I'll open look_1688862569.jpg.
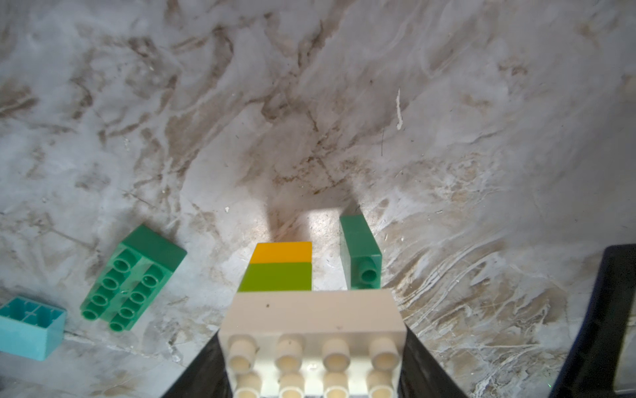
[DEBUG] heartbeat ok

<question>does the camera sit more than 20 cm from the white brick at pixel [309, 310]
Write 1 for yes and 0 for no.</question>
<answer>0</answer>
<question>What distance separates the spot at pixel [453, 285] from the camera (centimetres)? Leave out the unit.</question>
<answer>17.0</answer>
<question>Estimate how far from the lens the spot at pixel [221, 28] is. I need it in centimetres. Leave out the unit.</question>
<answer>10.0</answer>
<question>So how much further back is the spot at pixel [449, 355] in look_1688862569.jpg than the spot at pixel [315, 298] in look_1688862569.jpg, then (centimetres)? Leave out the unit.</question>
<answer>12.3</answer>
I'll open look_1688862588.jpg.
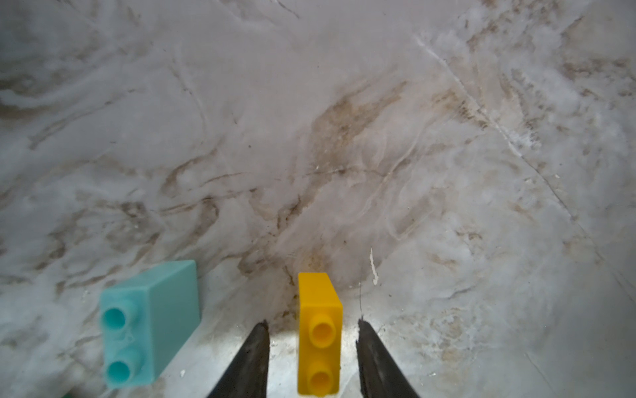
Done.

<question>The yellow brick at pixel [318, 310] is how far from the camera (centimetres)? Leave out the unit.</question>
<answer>7.9</answer>
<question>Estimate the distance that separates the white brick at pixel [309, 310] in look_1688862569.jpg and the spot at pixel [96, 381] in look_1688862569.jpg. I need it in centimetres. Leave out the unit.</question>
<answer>25.9</answer>
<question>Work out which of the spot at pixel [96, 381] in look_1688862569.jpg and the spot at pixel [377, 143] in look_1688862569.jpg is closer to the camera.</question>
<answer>spot at pixel [377, 143] in look_1688862569.jpg</answer>
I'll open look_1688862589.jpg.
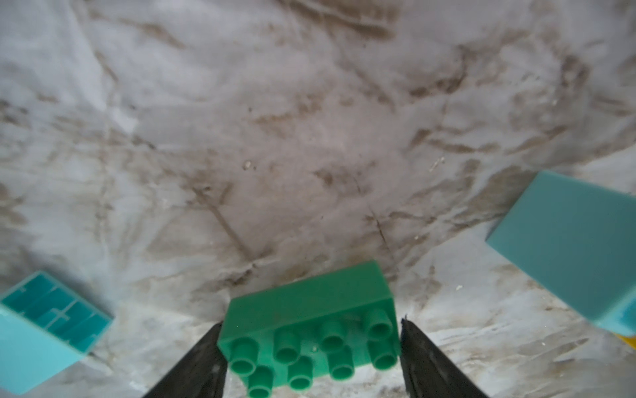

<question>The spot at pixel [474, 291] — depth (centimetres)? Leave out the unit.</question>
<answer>10.6</answer>
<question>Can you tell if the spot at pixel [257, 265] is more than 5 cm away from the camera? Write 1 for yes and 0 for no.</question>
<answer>1</answer>
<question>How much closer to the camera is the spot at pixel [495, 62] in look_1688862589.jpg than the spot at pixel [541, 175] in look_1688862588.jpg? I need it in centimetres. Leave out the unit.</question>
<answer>6.2</answer>
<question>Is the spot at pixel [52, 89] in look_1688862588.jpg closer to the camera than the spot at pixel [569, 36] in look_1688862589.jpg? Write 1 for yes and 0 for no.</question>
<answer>0</answer>
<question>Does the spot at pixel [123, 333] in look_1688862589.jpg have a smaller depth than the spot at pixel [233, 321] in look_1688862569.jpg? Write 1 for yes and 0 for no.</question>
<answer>0</answer>
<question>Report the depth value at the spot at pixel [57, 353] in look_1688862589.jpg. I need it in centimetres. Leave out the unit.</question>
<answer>8.2</answer>
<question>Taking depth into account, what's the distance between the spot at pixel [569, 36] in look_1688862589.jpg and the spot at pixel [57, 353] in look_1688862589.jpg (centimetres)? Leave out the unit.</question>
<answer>19.8</answer>
